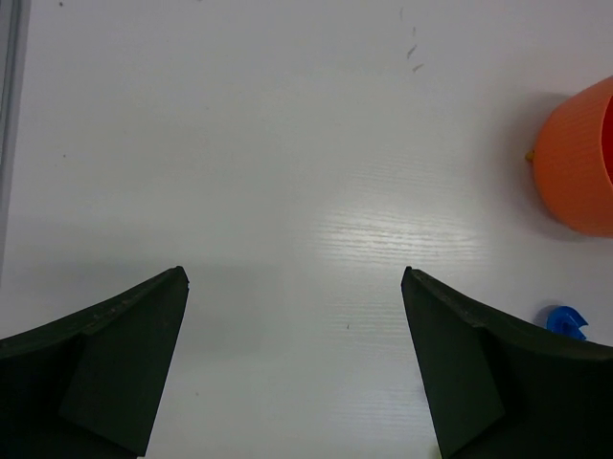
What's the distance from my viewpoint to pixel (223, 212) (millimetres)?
It's about 339 millimetres away.
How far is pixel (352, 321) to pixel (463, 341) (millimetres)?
~263 millimetres
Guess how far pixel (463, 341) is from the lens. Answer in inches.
Around 3.6 inches.
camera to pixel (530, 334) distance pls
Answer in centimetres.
I'd say 7.9 centimetres.
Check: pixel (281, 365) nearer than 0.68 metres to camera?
Yes.
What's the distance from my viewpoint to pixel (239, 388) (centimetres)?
33.3 centimetres or so.
